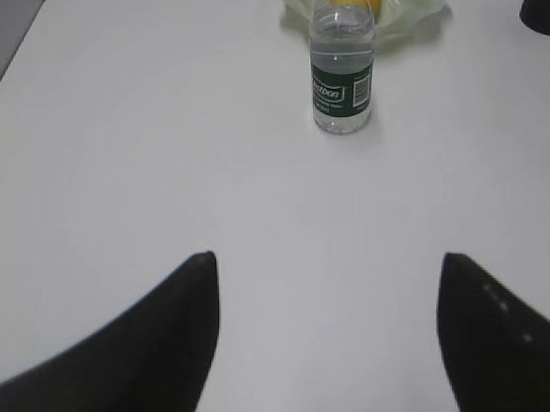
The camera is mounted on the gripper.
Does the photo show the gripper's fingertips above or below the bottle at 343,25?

below

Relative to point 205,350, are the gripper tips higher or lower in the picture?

higher

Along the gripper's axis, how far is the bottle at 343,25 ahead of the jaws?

31.7 centimetres

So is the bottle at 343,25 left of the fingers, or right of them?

right

